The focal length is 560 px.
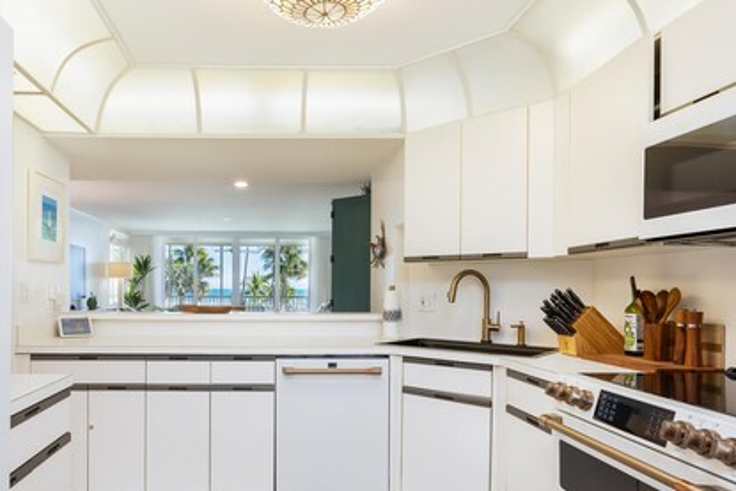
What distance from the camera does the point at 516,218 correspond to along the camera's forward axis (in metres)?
2.85

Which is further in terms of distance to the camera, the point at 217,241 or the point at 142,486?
the point at 217,241

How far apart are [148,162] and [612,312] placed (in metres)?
2.94

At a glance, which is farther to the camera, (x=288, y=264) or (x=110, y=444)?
(x=288, y=264)

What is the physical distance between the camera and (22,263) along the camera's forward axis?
2756 mm

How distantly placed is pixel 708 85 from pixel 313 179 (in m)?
3.00

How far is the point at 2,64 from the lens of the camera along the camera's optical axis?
1050mm

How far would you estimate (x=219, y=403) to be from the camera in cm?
282

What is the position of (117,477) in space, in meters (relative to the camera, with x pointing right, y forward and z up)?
(-1.31, 2.72, -1.22)

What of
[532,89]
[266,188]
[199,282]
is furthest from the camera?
[199,282]

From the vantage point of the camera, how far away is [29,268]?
2.84 m

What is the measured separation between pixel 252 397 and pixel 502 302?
4.88 ft

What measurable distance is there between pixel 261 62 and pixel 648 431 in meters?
2.47

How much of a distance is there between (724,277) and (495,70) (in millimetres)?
1501

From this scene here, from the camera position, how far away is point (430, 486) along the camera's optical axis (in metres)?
2.74

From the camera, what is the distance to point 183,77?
314cm

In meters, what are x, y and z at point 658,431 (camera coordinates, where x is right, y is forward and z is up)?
(0.70, 1.41, -0.46)

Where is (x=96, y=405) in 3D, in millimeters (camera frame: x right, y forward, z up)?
(-1424, 2736, -836)

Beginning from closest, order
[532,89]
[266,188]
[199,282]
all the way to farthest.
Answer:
[532,89] → [266,188] → [199,282]

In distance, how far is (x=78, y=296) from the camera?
851 cm

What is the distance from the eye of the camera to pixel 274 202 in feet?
25.0

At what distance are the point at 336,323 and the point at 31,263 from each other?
5.83ft

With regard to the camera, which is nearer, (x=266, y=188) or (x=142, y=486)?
(x=142, y=486)
